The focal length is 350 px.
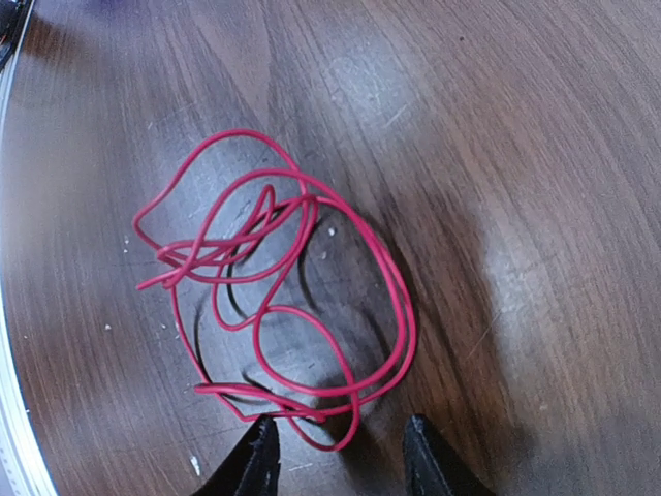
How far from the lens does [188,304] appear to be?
126 millimetres

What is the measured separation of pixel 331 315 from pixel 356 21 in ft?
0.36

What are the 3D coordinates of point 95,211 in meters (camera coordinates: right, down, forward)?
(-0.125, -0.018, 0.152)

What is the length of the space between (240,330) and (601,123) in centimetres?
14.3

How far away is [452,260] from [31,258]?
0.829ft

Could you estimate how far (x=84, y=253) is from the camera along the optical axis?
152mm

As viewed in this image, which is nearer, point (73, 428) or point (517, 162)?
point (517, 162)

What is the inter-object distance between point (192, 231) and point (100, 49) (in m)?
0.17

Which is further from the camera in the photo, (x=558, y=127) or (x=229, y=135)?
(x=229, y=135)

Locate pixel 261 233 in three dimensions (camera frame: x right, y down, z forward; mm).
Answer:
(-24, -4, 113)

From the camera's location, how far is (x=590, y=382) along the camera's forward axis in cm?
8.1

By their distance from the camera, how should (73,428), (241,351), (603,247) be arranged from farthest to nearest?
(73,428), (241,351), (603,247)

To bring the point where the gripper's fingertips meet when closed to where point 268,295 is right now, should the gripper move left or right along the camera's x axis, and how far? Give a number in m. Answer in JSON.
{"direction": "left", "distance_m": 0.024}

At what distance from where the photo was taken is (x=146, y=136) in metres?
0.14

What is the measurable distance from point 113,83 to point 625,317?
0.26 metres

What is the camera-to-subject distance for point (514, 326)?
3.59 inches

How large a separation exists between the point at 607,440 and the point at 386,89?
0.14 meters

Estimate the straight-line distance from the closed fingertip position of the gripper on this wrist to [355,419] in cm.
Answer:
0.8

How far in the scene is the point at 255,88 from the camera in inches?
5.00

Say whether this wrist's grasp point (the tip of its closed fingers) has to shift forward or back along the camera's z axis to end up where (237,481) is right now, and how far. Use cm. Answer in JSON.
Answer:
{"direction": "back", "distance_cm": 3.2}

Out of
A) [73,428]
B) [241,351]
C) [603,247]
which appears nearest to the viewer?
[603,247]

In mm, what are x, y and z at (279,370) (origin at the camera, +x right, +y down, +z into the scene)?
(-19, 42, 112)

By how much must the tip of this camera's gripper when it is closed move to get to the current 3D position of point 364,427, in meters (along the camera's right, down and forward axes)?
(0.007, 0.003, 0.009)

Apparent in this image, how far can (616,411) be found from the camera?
0.08m

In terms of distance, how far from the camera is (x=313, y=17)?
123 millimetres

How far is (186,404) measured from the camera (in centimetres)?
12.3

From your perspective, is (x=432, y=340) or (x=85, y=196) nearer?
(x=432, y=340)
